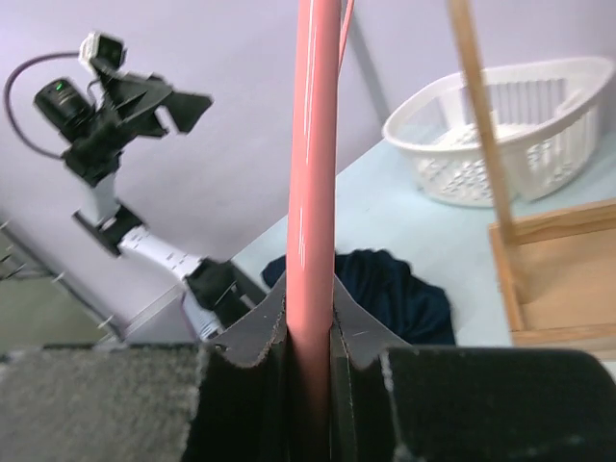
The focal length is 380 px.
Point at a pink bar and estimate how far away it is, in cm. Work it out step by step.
Location: (315, 105)
Endpoints: (288, 229), (333, 230)
Span in the image = √((333 - 288)² + (230 - 229)²) = 45 px
Actual span ≈ 1.1 cm
Depth = focal length · actual span / span in the image = 380 · 1.1 / 45 = 9.3 cm
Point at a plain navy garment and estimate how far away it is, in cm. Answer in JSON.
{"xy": [414, 308], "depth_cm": 54.8}
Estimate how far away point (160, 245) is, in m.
0.772
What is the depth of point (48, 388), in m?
0.032
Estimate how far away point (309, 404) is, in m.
0.082
